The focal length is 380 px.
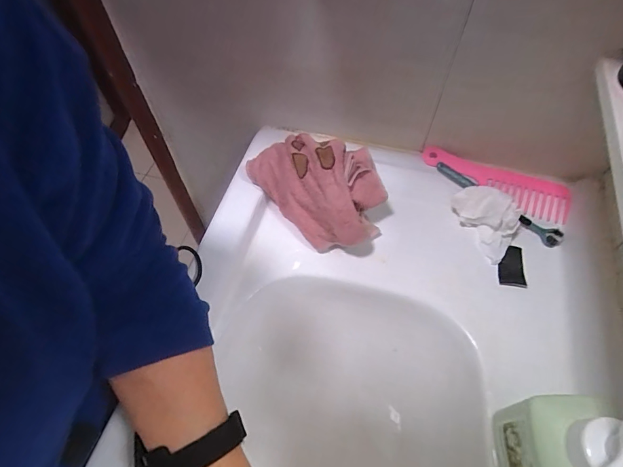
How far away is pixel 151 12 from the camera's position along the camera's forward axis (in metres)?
0.53

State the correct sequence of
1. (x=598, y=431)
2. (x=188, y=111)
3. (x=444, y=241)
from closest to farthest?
1. (x=598, y=431)
2. (x=444, y=241)
3. (x=188, y=111)

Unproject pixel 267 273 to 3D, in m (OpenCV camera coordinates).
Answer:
(-0.058, 0.053, 0.507)

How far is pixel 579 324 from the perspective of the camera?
1.465 ft

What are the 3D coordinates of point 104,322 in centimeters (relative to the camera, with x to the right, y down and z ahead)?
(-14.9, 6.4, 27.7)

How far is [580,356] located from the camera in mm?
432

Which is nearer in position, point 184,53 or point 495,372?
point 495,372

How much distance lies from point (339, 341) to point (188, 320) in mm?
252

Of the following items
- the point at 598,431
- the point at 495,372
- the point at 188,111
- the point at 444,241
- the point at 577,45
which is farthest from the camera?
the point at 188,111

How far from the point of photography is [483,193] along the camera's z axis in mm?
504

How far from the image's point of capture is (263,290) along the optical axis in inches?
19.89

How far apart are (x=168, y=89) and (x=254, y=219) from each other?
28.6 centimetres

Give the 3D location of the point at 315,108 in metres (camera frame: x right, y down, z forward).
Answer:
(0.007, -0.188, 0.580)

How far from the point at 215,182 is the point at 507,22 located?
54.0cm

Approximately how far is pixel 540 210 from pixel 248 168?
0.42 meters

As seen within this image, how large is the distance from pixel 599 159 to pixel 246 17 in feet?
1.61

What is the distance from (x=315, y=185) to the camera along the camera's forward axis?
48.5 cm

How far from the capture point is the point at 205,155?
0.72m

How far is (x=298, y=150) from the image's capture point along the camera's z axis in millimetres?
514

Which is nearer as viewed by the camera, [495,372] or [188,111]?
[495,372]

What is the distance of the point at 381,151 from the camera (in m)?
0.58

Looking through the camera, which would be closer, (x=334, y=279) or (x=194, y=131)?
(x=334, y=279)

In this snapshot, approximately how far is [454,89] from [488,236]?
0.20m
